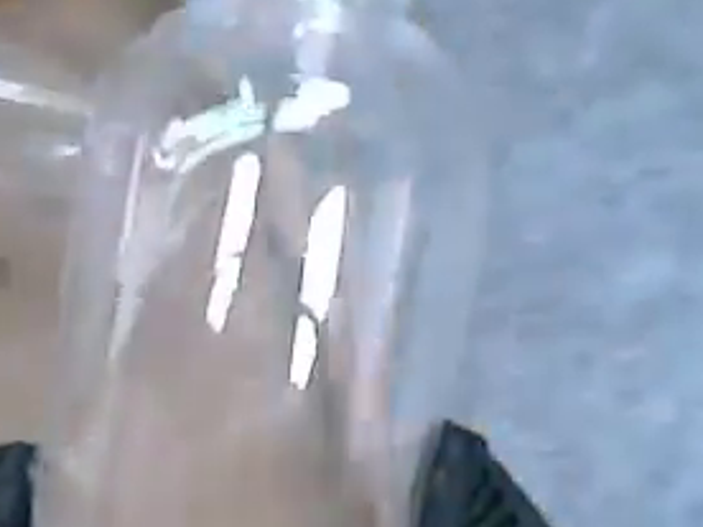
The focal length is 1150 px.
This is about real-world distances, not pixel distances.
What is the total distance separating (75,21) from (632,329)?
0.127 metres

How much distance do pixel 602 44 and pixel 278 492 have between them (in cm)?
12.6

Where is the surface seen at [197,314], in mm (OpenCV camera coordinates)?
(-18, 6, 130)

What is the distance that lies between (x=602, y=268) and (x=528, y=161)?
0.080 ft

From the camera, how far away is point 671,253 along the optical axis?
0.717 ft

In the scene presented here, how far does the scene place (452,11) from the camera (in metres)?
0.224

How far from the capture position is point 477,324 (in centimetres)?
22.7

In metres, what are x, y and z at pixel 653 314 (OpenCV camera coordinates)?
(0.056, 0.009, 0.219)

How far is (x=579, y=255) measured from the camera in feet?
0.728

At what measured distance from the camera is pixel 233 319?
0.130m

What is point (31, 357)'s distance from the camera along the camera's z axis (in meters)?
0.240

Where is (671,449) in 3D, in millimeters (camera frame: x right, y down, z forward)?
(59, 34, 219)

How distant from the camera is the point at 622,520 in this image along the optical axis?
0.221m

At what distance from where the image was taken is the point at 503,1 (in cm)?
22.2

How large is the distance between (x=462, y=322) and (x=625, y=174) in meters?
0.041

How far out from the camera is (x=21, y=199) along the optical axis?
23.9 centimetres
